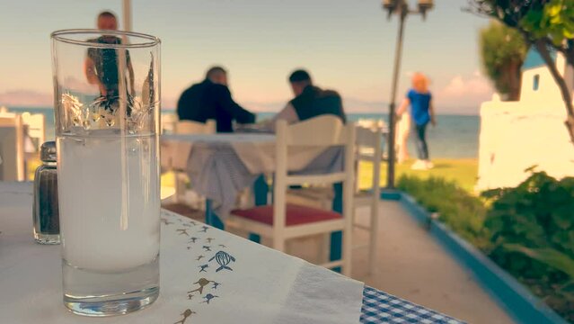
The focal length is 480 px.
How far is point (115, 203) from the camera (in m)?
0.396
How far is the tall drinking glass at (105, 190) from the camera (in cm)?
40.2
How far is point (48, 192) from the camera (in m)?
0.641
